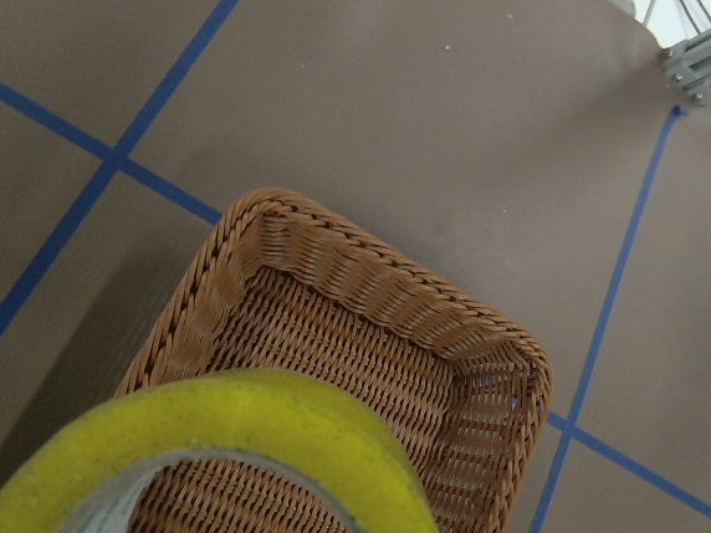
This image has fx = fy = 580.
So which is further, pixel (688, 442) or pixel (108, 281)?
pixel (688, 442)
What's the depth to pixel (499, 145)? Give it in cm. Just the number.
48.8
Report the depth value at pixel (189, 300). Give it in cm. Just the number.
31.2
Pixel (85, 348) — depth? Give it in cm. Just the number.
35.0
Where along the depth axis is pixel (312, 273), counting from the camera? Give it in cm. Just the number.
38.4
Depth reading at pixel (86, 137)? Give it in cm. Just the number.
36.9
